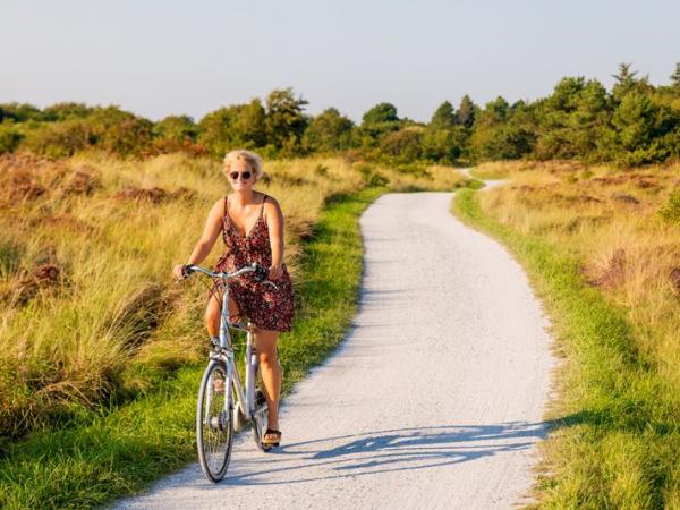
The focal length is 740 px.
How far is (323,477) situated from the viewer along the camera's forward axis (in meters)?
4.94

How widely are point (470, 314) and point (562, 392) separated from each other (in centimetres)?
314

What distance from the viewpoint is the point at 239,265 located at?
4988mm

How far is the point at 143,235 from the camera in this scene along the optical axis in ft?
36.2

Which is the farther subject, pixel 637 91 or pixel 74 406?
pixel 637 91

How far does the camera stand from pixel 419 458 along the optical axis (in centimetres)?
532

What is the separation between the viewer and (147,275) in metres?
8.88

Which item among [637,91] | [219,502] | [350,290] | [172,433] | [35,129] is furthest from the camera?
[637,91]

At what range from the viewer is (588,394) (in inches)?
252

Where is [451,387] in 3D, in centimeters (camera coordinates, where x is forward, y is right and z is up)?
(692, 104, -123)

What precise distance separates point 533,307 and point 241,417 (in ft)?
19.5

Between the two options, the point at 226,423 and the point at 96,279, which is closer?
the point at 226,423

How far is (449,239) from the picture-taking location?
16.2m

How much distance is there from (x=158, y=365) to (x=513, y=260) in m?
8.14

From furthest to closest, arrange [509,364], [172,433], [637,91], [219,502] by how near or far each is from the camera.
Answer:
[637,91], [509,364], [172,433], [219,502]

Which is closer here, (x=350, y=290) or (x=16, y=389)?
(x=16, y=389)

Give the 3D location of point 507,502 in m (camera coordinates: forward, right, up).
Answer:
(4.59, 1.03, -1.53)

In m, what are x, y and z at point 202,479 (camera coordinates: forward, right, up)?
(4.80, -0.89, -1.45)

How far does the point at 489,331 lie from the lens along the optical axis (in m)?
8.89

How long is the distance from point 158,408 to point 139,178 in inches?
453

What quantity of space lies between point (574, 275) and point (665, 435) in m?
6.16

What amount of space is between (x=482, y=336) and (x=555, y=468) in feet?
12.2

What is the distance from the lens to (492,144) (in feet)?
231
